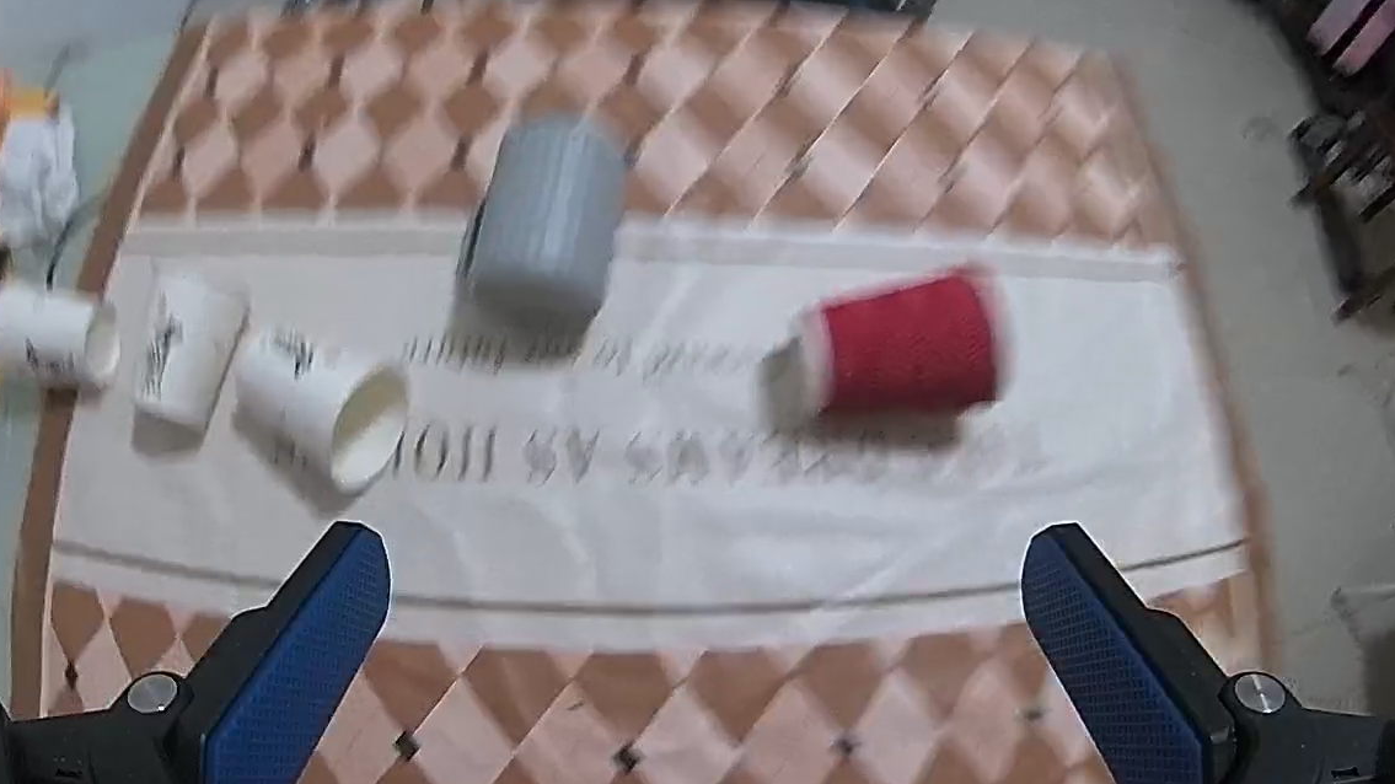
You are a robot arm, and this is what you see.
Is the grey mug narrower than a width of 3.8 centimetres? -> no
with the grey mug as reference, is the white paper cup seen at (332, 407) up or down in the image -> down
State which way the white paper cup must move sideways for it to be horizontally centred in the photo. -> right
